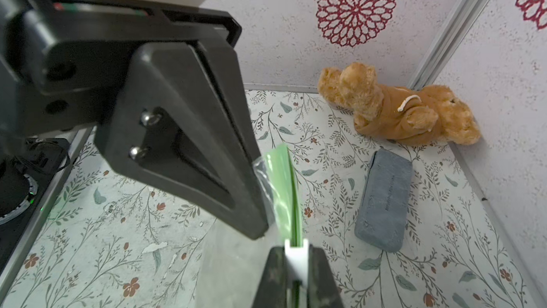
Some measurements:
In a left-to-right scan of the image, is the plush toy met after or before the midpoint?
After

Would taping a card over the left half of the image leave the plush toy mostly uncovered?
Yes

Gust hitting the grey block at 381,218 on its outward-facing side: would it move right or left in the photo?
Left

